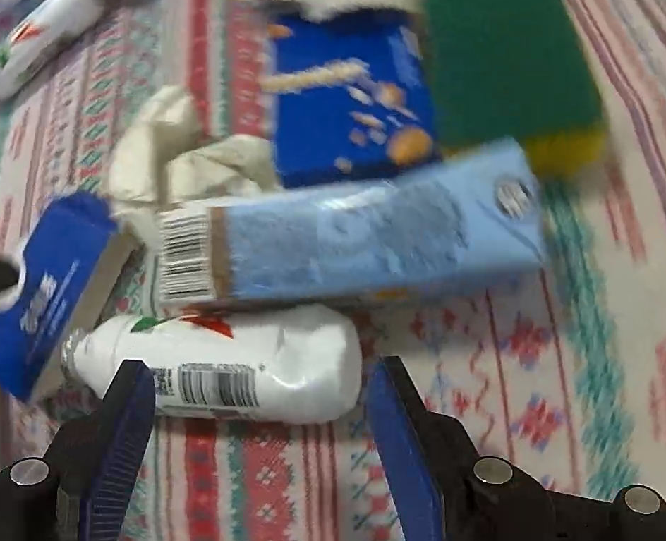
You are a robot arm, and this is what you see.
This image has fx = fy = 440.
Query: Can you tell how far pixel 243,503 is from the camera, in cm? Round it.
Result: Approx. 17 cm
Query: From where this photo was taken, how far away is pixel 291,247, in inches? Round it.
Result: Approx. 6 in
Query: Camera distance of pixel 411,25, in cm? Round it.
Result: Approx. 18 cm
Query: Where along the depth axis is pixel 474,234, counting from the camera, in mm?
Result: Approx. 128 mm
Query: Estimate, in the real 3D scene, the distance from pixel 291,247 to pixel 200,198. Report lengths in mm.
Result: Approx. 50 mm
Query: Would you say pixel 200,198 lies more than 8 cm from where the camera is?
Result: Yes
